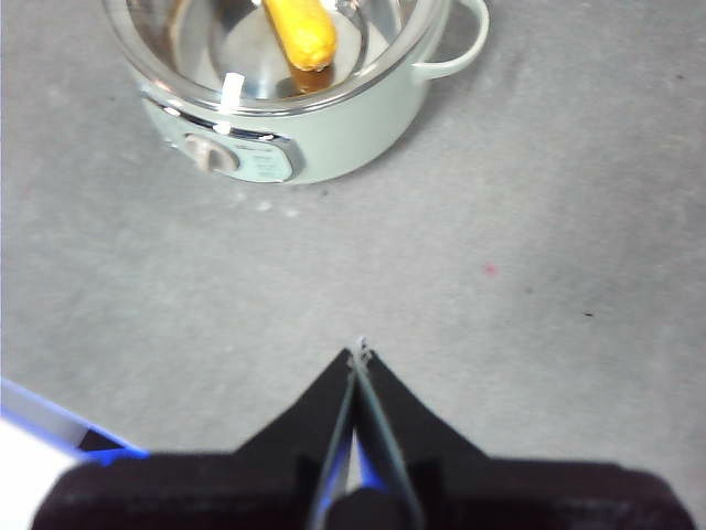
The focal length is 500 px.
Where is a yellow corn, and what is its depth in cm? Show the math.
Pixel: (300, 29)
Edges: (279, 40), (330, 19)
Size in the image = √((330 − 279)² + (40 − 19)²) = 55 px
Real size ≈ 4.1 cm
Depth = focal length × real size / size in the image = 500 × 4.1 / 55 = 37.3 cm
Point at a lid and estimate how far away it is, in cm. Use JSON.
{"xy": [178, 56], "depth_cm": 39.8}
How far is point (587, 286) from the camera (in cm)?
42.1
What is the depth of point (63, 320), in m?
0.411
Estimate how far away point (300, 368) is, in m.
0.407
